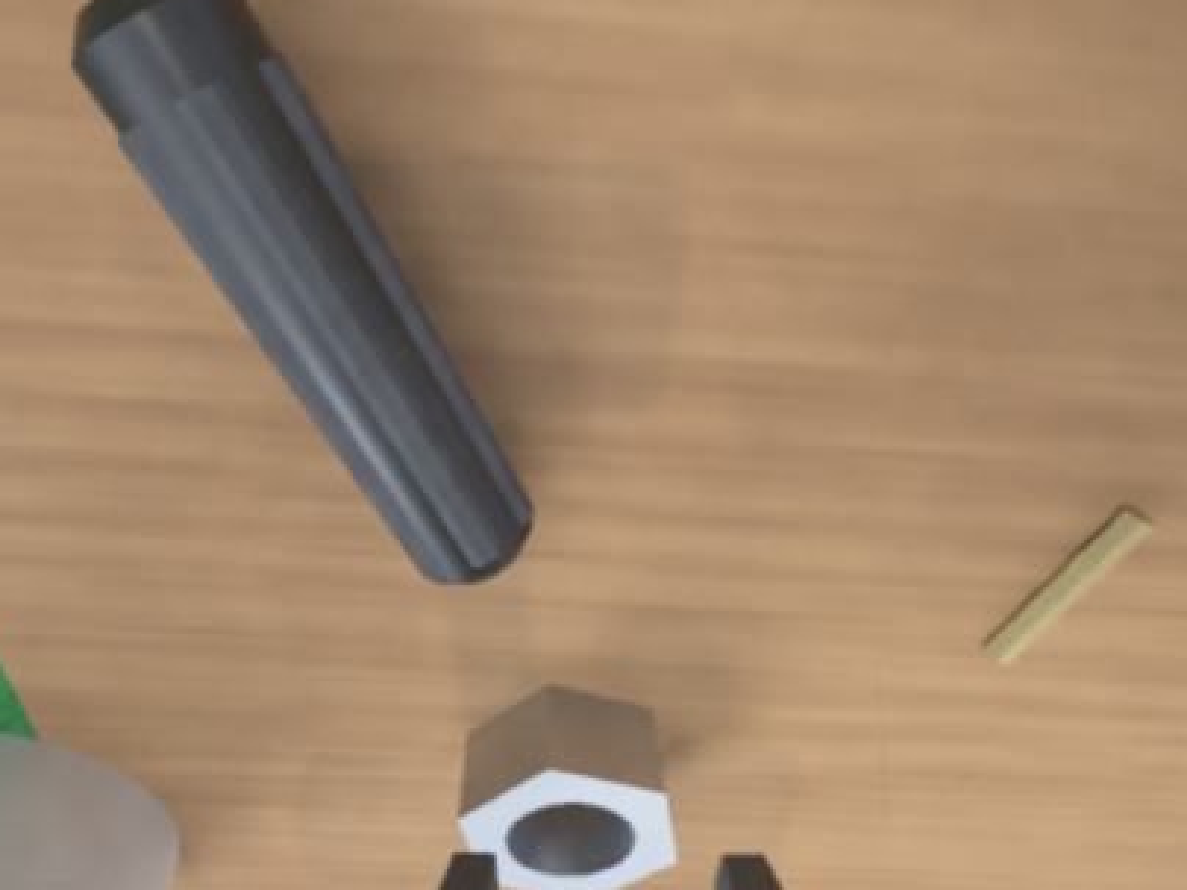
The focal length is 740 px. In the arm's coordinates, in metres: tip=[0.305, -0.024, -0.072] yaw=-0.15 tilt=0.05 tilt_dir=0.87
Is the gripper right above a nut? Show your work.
Nut: at (568, 765)
Where the gripper would land: (602, 798)
Gap right in the image ≈ -0.006 m
Gap up in the image ≈ 0.007 m
Image right, in the arm's axes = (cos(yaw), sin(yaw)) = (cos(-0.15), sin(-0.15)) = (0.989, -0.149)
Image up, in the arm's axes = (-sin(yaw), cos(yaw)) = (0.149, 0.989)
Move = gap right · image right + gap up · image up = -0.006 · (0.989, -0.149) + 0.007 · (0.149, 0.989) = (-0.005, 0.008) m
New position = tip + move = (0.305, -0.024) + (-0.005, 0.008) = (0.300, -0.016) m
Distance to move = √((-0.005)² + 0.008²) = 0.009 m
Lined up (within 0.02 m)? 0.009 < 0.02, so yes
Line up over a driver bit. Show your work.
Driver bit: at (1070, 583)
Where the gripper would land: (602, 798)
Gap right in the image ≈ 0.080 m
Gap up in the image ≈ 0.035 m
Image right, in the arm's axes = (cos(yaw), sin(yaw)) = (cos(-0.15), sin(-0.15)) = (0.989, -0.149)
Image up, in the arm's axes = (-sin(yaw), cos(yaw)) = (0.149, 0.989)
Move = gap right · image right + gap up · image up = 0.080 · (0.989, -0.149) + 0.035 · (0.149, 0.989) = (0.084, 0.023) m
New position = tip + move = (0.305, -0.024) + (0.084, 0.023) = (0.389, -0.001) m
Distance to move = √(0.084² + 0.023²) = 0.087 m
Lined up before the move (within 0.02 m)? 0.087 ≥ 0.02, so no
